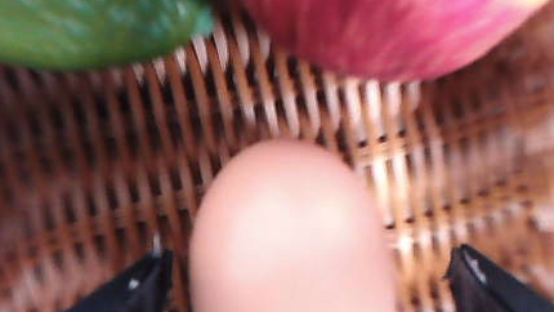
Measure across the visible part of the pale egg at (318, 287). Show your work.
Real size ~ 4.2 cm
Edge pixels: (190, 287), (396, 287)
Apparent size = 396 - 190 = 206 px
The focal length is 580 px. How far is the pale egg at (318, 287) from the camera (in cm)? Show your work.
Distance from the camera = focal length * real size / apparent size = 580 * 4.2 / 206 = 11.8 cm
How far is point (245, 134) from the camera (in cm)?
14.9
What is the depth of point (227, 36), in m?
0.148
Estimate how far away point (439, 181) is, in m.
0.154
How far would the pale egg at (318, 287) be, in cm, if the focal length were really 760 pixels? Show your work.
Distance from the camera = focal length * real size / apparent size = 760 * 4.2 / 206 = 15.5 cm
